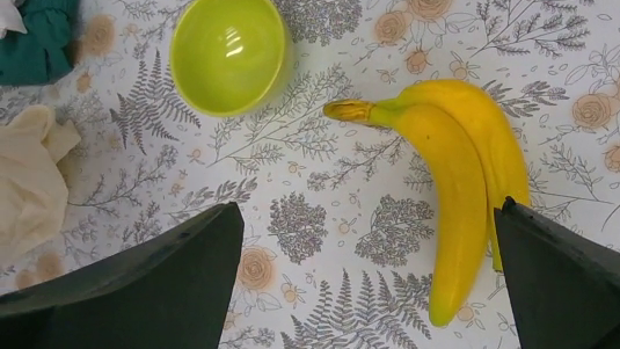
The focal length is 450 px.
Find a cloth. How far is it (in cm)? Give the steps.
Position in the image: (35, 142)
Edges: (40, 106), (40, 244)
Size in pixels = 244 − 106 = 138 px
True size ≈ 14.8 cm
Distance from the camera = focal length × true size / size in pixels = 450 × 14.8 / 138 = 48.3 cm
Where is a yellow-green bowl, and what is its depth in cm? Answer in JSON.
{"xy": [230, 49], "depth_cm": 41.0}
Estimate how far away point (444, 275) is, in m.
0.301
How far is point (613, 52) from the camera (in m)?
0.335
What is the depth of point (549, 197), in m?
0.342
